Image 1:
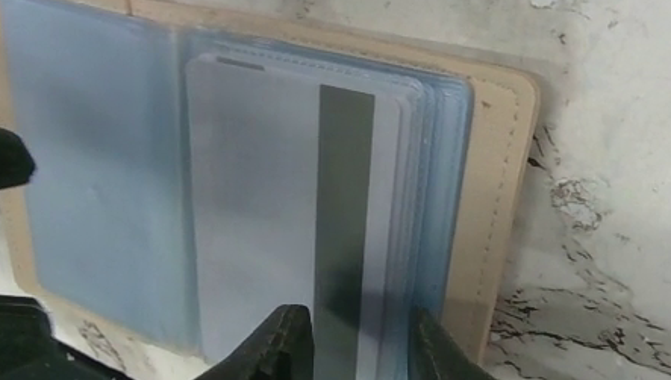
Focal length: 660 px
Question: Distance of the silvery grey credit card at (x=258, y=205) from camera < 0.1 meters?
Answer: No

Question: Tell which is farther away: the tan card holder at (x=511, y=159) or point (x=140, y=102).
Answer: point (x=140, y=102)

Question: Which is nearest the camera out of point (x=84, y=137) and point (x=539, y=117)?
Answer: point (x=539, y=117)

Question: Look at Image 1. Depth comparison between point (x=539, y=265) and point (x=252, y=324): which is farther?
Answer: point (x=252, y=324)

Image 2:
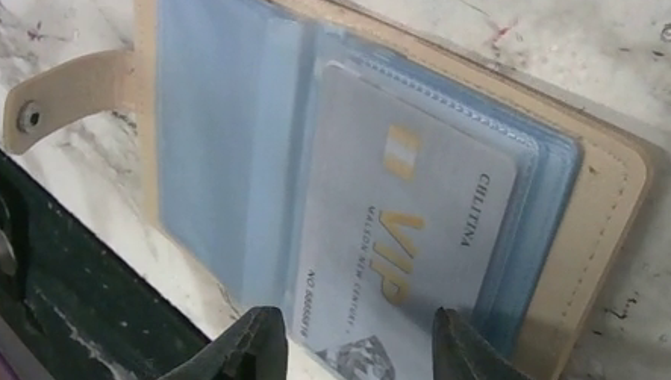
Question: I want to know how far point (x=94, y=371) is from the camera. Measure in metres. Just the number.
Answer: 0.335

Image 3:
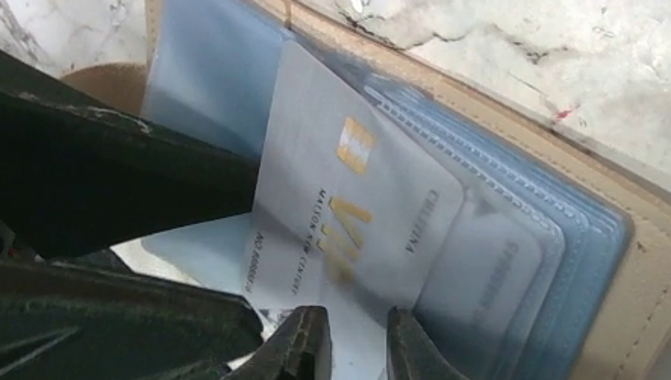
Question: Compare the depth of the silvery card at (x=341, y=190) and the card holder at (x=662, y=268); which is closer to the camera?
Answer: card holder

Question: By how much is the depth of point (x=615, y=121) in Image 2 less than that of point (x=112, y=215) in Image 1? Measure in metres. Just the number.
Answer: 0.074

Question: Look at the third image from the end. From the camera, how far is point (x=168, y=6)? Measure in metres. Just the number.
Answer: 0.166

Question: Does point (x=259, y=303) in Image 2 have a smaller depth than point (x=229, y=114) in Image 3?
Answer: No

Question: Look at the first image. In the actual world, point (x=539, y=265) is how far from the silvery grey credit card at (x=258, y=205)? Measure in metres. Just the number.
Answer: 0.070

